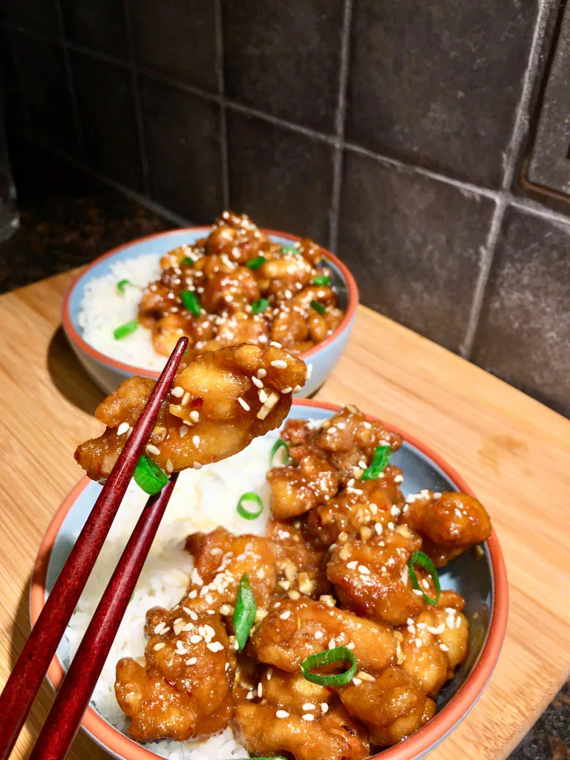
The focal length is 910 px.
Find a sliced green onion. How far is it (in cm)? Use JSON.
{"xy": [244, 611], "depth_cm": 29.6}
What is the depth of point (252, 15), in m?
0.442
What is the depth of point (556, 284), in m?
0.377
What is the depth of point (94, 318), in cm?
42.5
